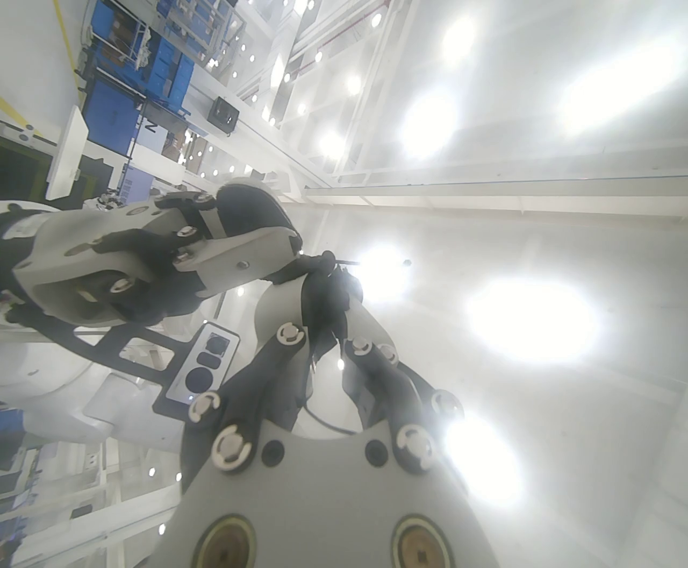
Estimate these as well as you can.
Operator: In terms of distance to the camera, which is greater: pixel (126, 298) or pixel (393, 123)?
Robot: Pixel (393, 123).
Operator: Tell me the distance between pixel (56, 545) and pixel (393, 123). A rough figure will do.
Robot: ~31 ft.
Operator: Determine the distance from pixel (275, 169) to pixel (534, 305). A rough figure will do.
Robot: ~19 ft.
